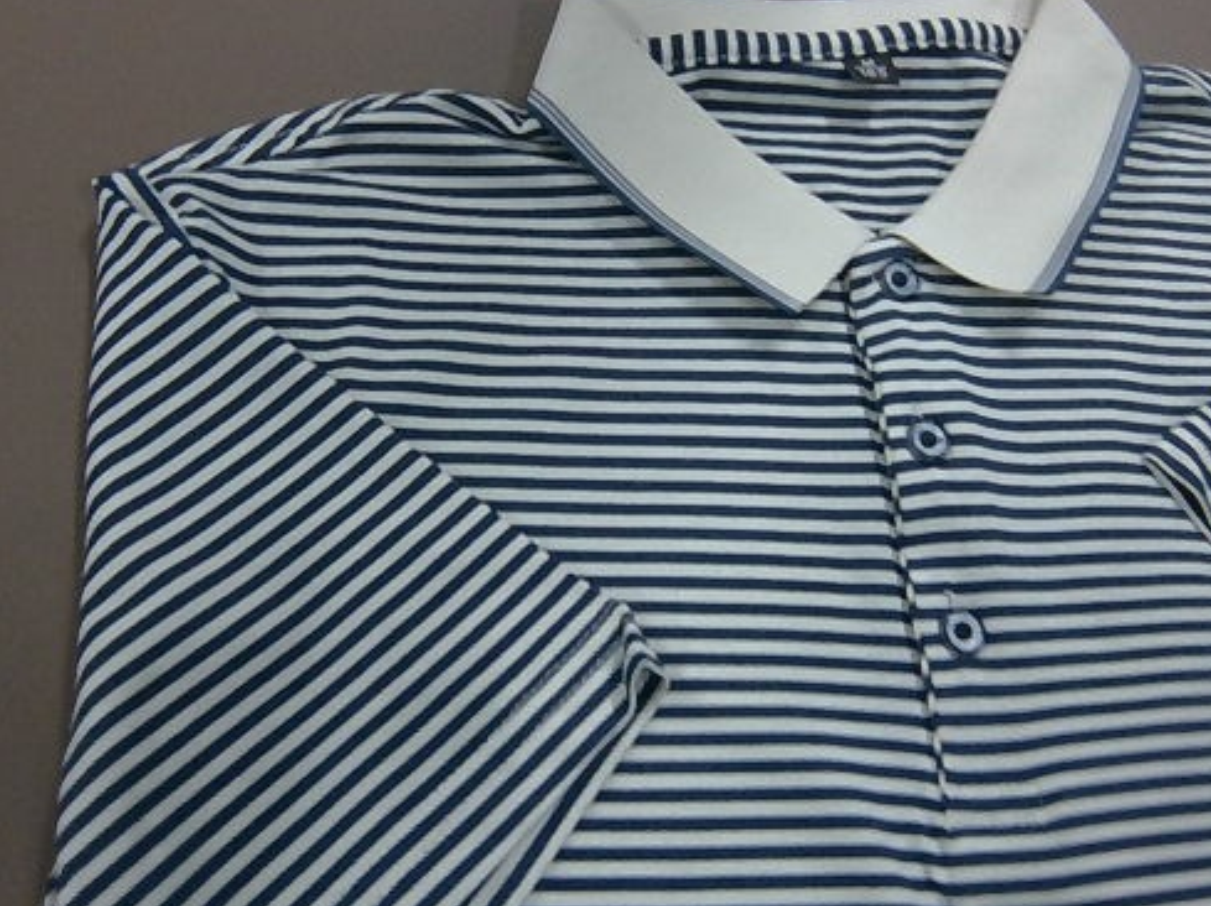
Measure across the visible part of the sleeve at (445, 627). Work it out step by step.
Real size ≈ 13.2 cm
Edge pixels: (83, 587), (649, 650)
Size in pixels = √((649 − 83)² + (650 − 587)²) = 569 px
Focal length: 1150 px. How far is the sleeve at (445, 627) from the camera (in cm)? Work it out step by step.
Distance from the camera = focal length × real size ÷ size in pixels = 1150 × 13.2 ÷ 569 = 26.7 cm
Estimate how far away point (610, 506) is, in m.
0.291
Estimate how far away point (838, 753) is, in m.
0.272
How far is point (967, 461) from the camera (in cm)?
30.4
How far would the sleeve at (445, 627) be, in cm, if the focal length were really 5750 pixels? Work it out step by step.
Distance from the camera = focal length × real size ÷ size in pixels = 5750 × 13.2 ÷ 569 = 133.4 cm
